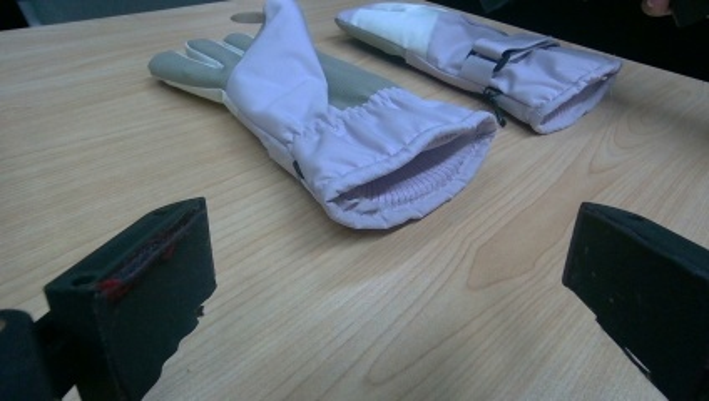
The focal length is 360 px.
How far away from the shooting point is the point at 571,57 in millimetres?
263

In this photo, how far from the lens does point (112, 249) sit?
66 mm

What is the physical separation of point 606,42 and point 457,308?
0.451m

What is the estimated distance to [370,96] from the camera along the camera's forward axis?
211mm

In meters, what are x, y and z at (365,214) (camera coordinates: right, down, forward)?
(0.005, 0.006, 0.165)

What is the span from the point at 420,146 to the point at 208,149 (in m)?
0.129

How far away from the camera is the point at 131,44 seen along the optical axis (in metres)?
0.344

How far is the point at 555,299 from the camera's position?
0.492 ft

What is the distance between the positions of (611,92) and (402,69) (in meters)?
0.180

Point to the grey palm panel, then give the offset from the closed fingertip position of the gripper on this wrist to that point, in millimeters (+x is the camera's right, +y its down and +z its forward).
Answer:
(335,126), offset (-20, -46, 74)

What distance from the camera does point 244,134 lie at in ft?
0.766

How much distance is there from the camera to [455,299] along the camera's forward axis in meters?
0.147

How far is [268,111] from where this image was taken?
0.194 m

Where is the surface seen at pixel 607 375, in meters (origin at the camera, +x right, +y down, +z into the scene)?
(0.089, 0.062, 0.127)

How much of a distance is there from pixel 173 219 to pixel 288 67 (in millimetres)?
166

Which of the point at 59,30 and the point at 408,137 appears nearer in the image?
the point at 408,137

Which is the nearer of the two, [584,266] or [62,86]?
[584,266]

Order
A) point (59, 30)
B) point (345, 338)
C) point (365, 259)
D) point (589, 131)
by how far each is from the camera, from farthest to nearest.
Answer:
point (59, 30)
point (589, 131)
point (365, 259)
point (345, 338)
